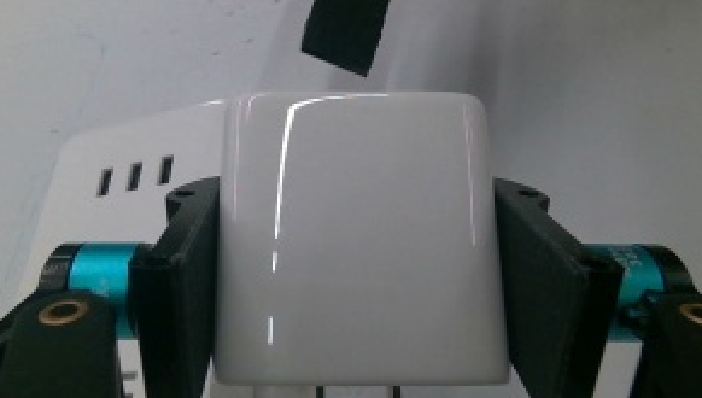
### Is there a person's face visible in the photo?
No, there is no face in the photo.

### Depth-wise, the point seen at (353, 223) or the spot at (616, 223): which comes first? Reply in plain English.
Closer: the point seen at (353, 223)

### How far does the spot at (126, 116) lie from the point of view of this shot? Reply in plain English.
Looks like 26.3 cm.

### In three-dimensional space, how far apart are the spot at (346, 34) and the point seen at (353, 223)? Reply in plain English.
They're about 9.8 cm apart.

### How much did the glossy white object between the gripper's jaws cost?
Can't tell from the photo

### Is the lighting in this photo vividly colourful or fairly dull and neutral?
Fairly dull and neutral

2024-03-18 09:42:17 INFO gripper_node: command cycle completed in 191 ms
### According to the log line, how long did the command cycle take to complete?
The command cycle took 191 ms to complete.

